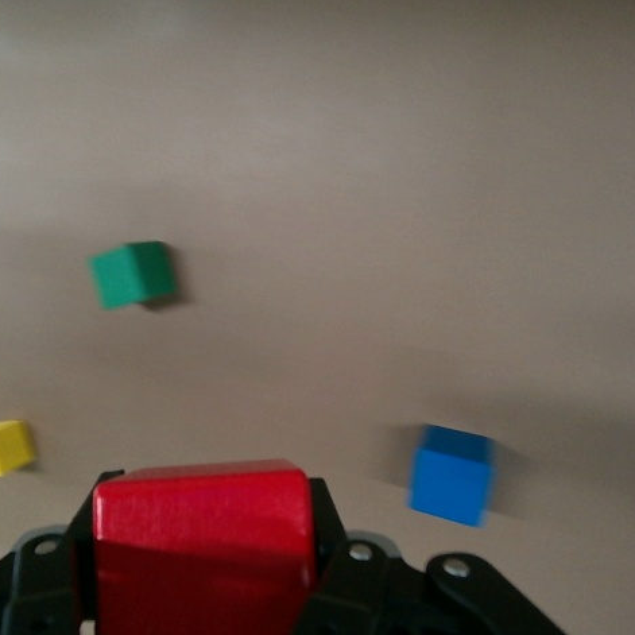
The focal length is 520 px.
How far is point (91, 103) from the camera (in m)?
0.489
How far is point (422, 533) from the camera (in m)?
0.427
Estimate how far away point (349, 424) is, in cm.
43.7
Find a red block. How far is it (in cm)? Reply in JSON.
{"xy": [205, 548], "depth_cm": 11.8}
